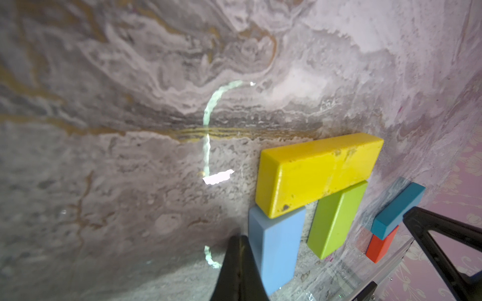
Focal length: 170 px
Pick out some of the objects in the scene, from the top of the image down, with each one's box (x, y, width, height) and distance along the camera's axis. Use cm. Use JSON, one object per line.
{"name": "yellow block", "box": [256, 133, 127, 85], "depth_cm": 7.6}
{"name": "green block", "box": [307, 181, 61, 78], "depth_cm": 11.5}
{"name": "light blue block", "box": [249, 205, 57, 90], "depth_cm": 9.0}
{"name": "red block", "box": [366, 226, 33, 38], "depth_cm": 24.1}

